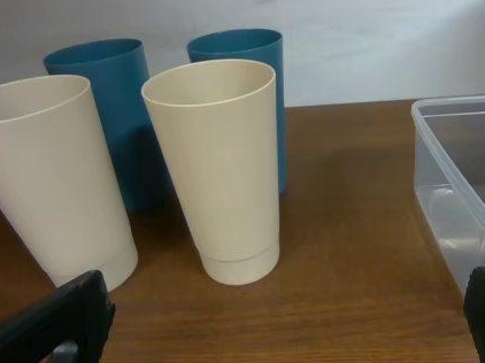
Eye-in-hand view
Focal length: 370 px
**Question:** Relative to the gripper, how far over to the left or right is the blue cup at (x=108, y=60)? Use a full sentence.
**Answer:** Laterally, the blue cup at (x=108, y=60) lies away from the gripper tips by 6.3 inches to the left.

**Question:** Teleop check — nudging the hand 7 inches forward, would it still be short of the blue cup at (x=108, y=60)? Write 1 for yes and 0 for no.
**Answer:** 1

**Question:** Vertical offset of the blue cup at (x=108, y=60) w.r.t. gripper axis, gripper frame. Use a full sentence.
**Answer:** According to the wrist camera, the blue cup at (x=108, y=60) sits relative to the claw's center line at 0.2 inches up.

